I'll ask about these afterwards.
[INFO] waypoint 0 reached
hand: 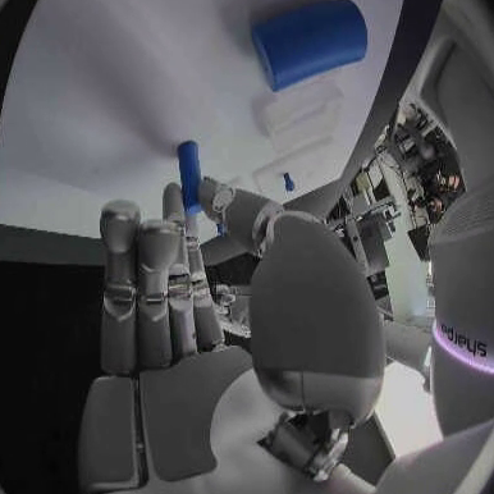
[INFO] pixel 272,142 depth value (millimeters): 168
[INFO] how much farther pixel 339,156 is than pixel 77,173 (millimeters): 156
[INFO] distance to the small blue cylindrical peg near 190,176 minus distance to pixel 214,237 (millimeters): -299
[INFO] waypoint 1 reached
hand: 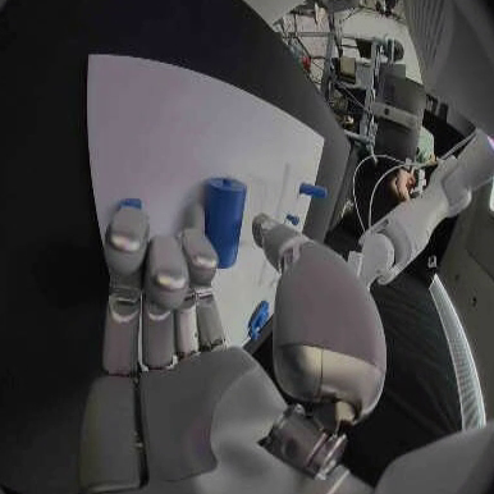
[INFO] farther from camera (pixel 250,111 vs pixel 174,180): pixel 250,111
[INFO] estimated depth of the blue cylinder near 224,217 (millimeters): 131
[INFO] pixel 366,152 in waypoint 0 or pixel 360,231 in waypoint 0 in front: pixel 366,152 in waypoint 0
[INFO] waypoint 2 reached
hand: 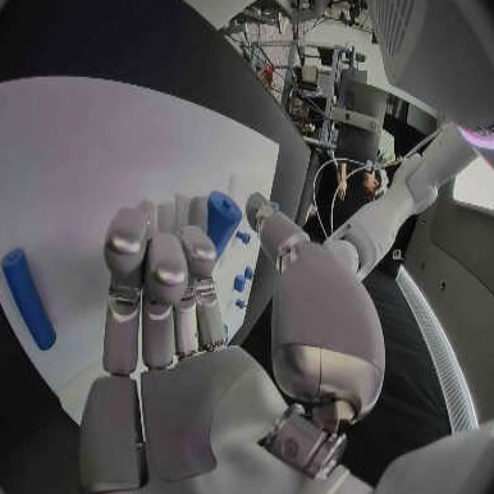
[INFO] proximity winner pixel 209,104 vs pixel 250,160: pixel 209,104
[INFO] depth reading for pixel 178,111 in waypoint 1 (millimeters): 98
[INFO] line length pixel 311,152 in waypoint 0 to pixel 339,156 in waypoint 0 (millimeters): 80
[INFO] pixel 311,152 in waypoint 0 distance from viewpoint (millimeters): 203
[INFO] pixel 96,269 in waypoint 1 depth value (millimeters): 92
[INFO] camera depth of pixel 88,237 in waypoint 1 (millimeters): 82
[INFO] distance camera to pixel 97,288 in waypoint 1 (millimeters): 96
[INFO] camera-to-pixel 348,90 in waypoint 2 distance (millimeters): 928
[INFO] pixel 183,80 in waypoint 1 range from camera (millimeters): 91
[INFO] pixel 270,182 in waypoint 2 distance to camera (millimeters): 334
